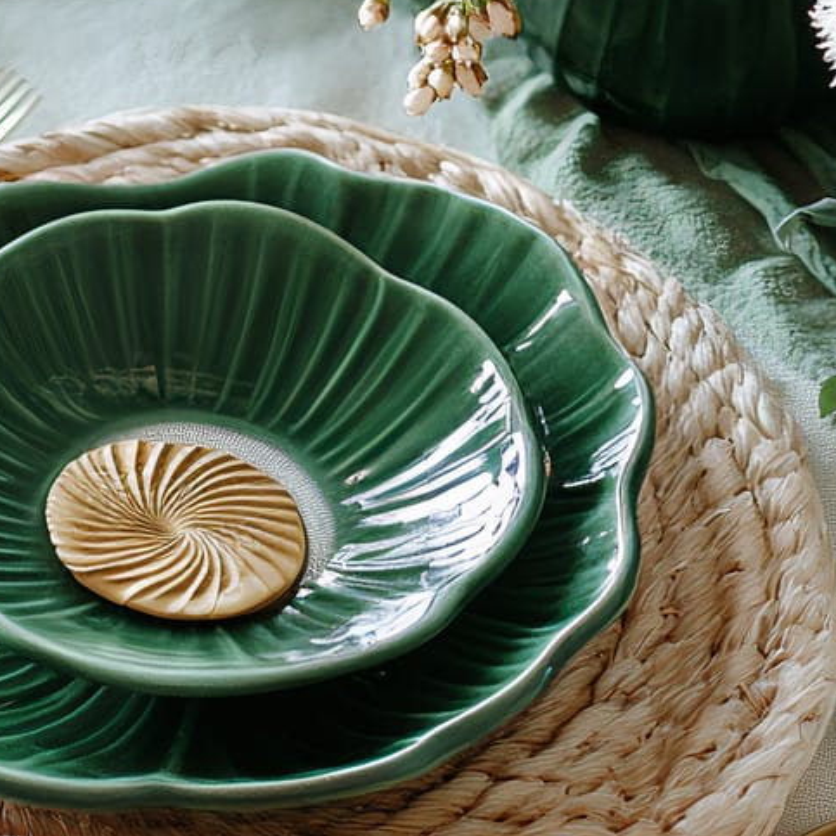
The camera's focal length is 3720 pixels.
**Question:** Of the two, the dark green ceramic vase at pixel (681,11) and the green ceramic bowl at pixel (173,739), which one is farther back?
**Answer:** dark green ceramic vase

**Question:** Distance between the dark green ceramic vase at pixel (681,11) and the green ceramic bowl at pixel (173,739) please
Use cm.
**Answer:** 29.3

